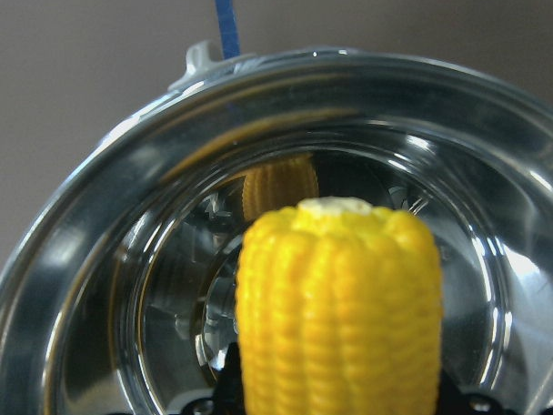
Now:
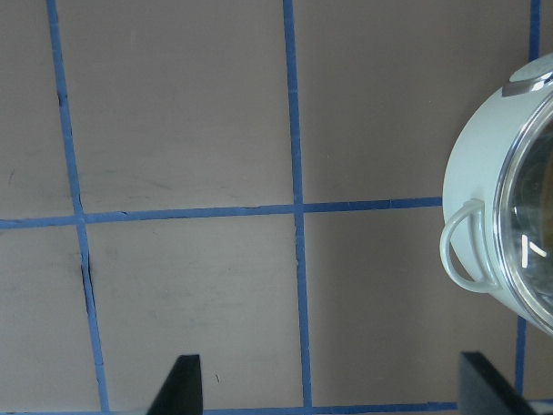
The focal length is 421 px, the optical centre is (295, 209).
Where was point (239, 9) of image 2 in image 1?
out of view
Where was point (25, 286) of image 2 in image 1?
out of view
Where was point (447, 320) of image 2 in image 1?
out of view
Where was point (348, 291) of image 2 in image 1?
out of view
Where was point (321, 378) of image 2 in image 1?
out of view
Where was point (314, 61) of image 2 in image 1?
out of view
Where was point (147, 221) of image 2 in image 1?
out of view
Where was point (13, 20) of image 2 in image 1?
out of view
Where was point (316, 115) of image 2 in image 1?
out of view
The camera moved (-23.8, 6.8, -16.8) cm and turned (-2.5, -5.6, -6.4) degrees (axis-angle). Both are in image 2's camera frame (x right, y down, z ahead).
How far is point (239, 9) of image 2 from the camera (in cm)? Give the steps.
Same point in image 1: out of view, so can't triangulate
Depth by eye: about 41.8 cm
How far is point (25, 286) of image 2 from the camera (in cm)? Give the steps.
Same point in image 1: out of view, so can't triangulate
Depth by eye: about 47.4 cm
